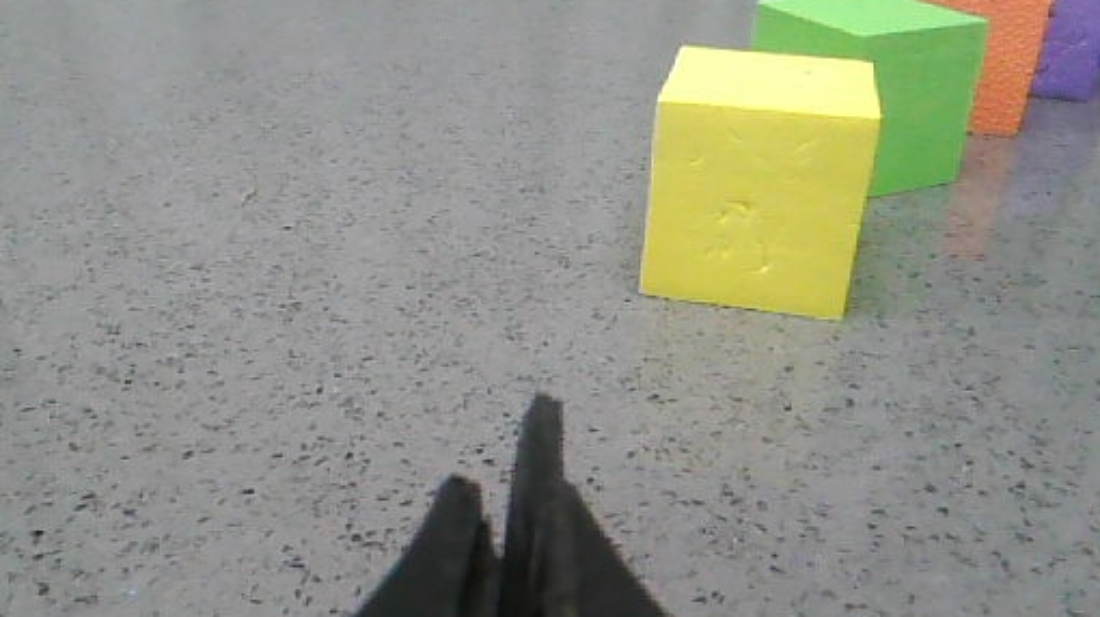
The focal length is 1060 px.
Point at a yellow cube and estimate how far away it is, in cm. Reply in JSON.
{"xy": [764, 143], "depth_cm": 29.0}
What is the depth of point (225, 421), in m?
0.26
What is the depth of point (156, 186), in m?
0.39
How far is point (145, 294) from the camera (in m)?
0.32
